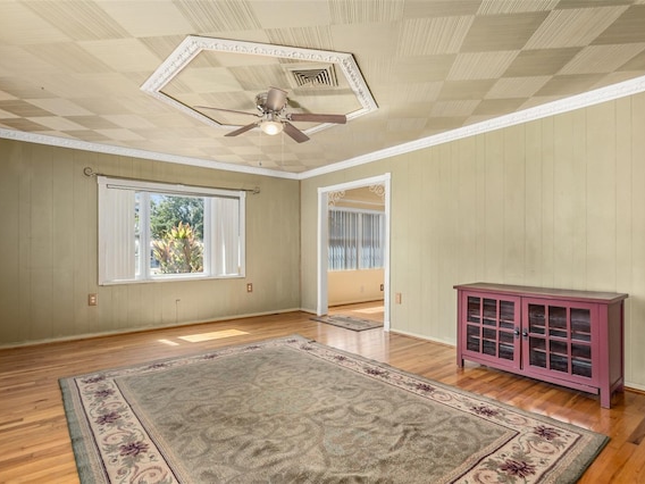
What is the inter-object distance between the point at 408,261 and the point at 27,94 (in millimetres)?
4313

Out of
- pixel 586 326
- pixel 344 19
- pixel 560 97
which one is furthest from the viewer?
pixel 560 97

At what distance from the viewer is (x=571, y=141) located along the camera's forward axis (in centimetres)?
321

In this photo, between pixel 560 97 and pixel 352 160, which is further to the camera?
pixel 352 160

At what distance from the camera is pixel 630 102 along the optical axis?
9.42 ft

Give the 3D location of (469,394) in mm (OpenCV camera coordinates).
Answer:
(1150, 1191, 2771)

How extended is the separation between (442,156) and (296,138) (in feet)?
6.25

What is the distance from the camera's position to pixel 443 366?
11.5ft

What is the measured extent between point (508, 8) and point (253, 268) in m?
5.09

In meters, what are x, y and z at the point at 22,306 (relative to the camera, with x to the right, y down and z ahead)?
(-3.56, 0.76, 4.41)

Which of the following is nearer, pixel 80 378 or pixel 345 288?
pixel 80 378

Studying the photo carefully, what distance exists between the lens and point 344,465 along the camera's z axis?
1.90 metres

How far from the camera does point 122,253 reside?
16.5 ft

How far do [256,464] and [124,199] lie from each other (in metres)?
4.30

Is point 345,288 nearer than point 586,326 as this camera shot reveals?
No

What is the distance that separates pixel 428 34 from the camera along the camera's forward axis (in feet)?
7.41

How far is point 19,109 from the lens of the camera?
142 inches

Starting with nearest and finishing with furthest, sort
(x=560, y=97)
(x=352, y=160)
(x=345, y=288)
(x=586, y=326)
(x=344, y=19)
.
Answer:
(x=344, y=19)
(x=586, y=326)
(x=560, y=97)
(x=352, y=160)
(x=345, y=288)

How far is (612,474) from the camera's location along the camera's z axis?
1.78 metres

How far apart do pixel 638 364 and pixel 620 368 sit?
215 mm

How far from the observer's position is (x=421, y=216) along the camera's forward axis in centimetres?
458

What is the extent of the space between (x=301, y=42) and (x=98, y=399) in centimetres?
298

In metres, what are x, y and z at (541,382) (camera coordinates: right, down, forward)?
(1.88, 1.20, 3.03)
